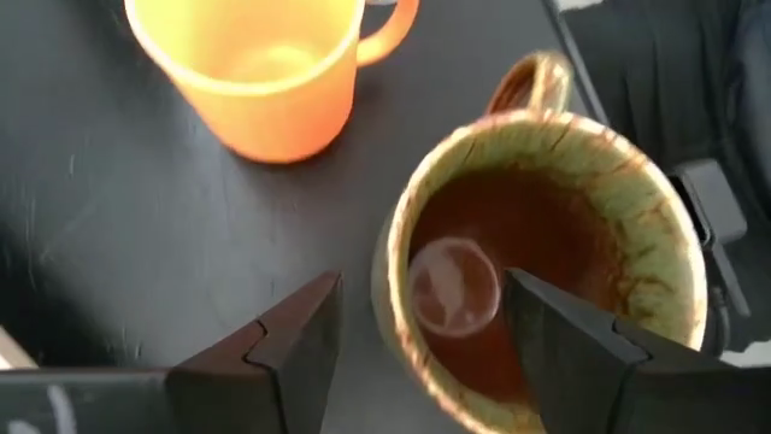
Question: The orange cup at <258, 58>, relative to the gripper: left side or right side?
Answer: left

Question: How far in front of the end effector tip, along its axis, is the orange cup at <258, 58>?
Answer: approx. 15.2 centimeters

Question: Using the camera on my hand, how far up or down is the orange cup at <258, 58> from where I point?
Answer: up: 6.7 centimeters

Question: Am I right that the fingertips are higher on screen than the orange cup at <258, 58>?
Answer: no

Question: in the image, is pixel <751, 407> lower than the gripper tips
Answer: yes

